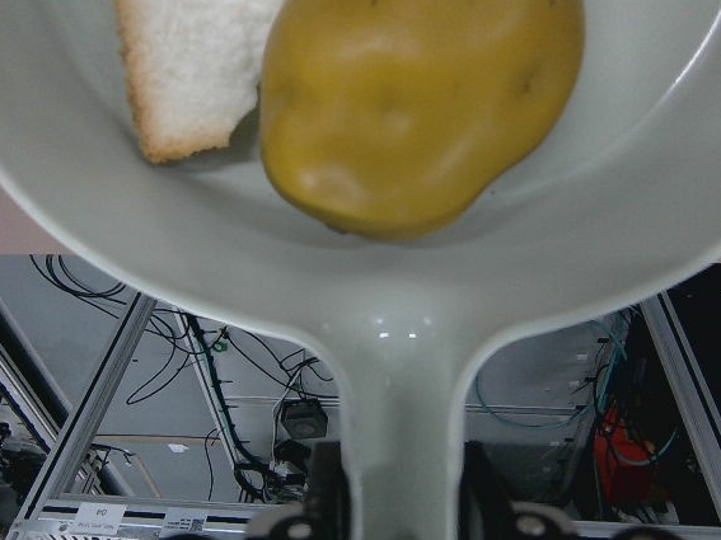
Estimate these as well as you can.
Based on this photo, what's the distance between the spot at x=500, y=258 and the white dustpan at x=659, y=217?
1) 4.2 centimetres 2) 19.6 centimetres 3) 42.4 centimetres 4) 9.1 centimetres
1) 4.2 centimetres
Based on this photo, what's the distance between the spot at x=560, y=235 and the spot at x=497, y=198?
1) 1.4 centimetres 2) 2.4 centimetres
2) 2.4 centimetres
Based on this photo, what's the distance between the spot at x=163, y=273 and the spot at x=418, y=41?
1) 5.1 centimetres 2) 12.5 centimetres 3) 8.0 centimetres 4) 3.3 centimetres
3) 8.0 centimetres
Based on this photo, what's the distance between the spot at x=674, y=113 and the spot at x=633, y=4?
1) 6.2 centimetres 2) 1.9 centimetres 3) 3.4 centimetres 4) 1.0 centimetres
3) 3.4 centimetres
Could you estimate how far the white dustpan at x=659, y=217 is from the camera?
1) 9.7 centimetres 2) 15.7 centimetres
2) 15.7 centimetres
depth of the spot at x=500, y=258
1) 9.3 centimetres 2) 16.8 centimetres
2) 16.8 centimetres
